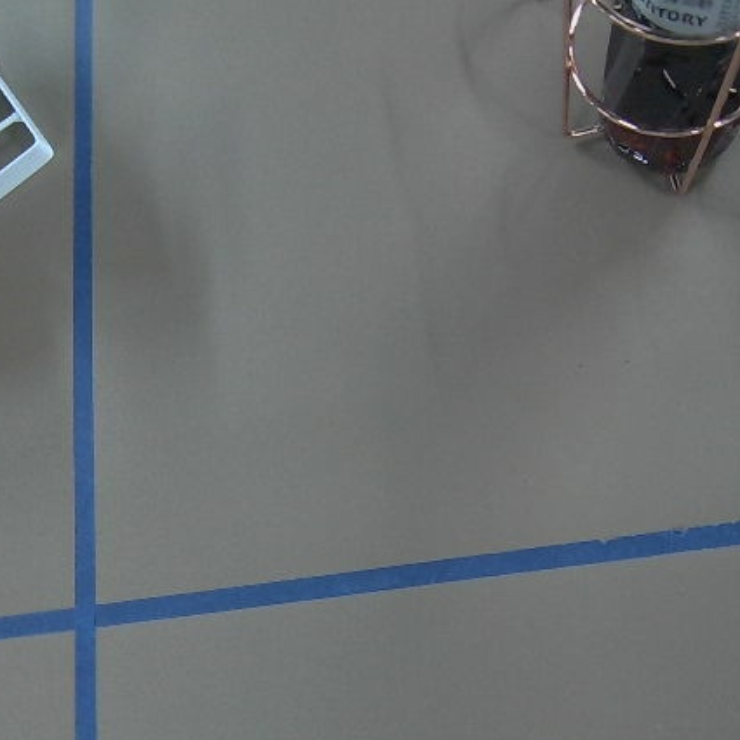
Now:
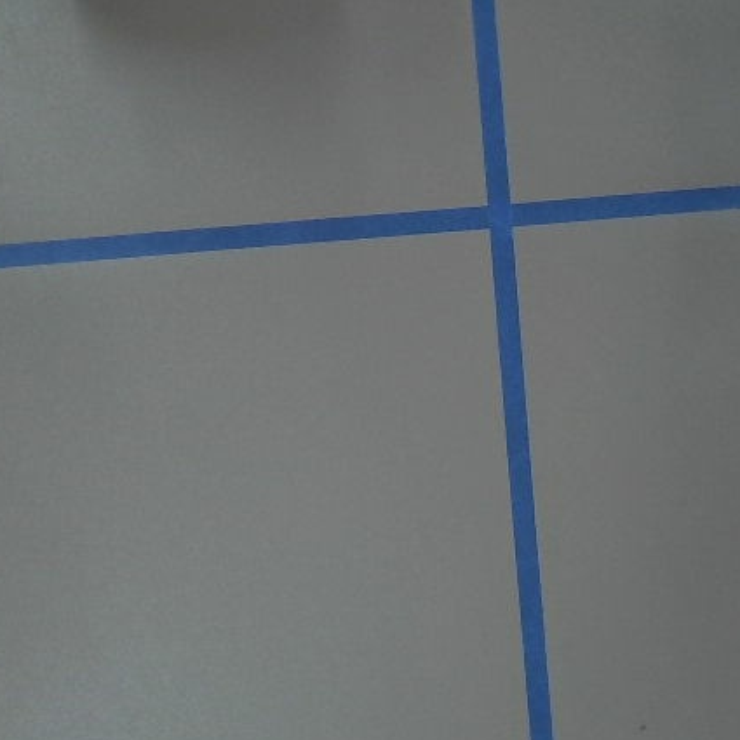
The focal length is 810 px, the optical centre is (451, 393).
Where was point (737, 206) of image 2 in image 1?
[306, 598]
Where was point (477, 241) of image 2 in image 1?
[64, 642]
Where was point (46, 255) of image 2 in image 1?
out of view
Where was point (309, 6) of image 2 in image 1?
out of view
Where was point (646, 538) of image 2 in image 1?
out of view
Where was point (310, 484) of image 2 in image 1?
out of view
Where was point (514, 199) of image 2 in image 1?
[99, 600]
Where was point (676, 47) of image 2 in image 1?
[250, 449]
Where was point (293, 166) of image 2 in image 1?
out of view
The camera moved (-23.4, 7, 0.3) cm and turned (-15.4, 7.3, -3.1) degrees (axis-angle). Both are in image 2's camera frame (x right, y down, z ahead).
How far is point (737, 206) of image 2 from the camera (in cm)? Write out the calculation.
Same point in image 1: (306, 598)
Lens distortion: small
With the camera's turn undone = (306, 598) rotated by (15.4, -7.3, 3.1) degrees = (197, 368)
Disparity in x = 197 - 737 = -540 px
Pixels from centre = 197 - 451 = -254 px
Depth = (focal length * move right - pixels from centre * move ahead) / disparity = (810 * (-23.4) - (-254) * 0.3) / (-540) = (-18954 - (-76.2)) / (-540) = -18877.8 / (-540) = 35.0 cm
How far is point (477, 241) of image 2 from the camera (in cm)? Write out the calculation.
Same point in image 1: (64, 642)
Lens distortion: small
With the camera's turn undone = (64, 642) rotated by (15.4, -7.3, 3.1) degrees = (-59, 402)
Disparity in x = -59 - 477 = -536 px
Pixels from centre = -59 - 451 = -510 px
Depth = (focal length * move right - pixels from centre * move ahead) / disparity = (810 * (-23.4) - (-510) * 0.3) / (-536) = (-18954 - (-153)) / (-536) = -18801 / (-536) = 35.1 cm
